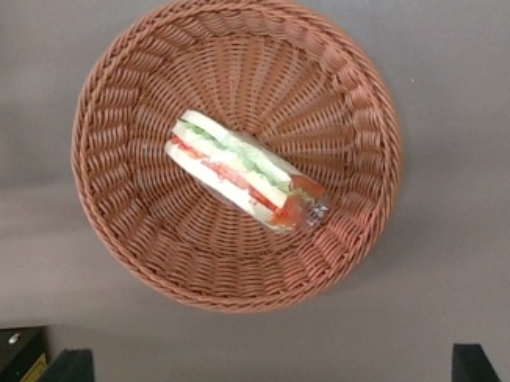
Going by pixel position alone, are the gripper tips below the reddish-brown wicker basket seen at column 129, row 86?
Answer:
Yes.
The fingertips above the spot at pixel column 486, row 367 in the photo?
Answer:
Yes.
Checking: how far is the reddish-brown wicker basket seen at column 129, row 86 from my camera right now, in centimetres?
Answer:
Approx. 56.2 cm.
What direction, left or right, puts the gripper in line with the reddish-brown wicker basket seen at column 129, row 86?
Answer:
Left.
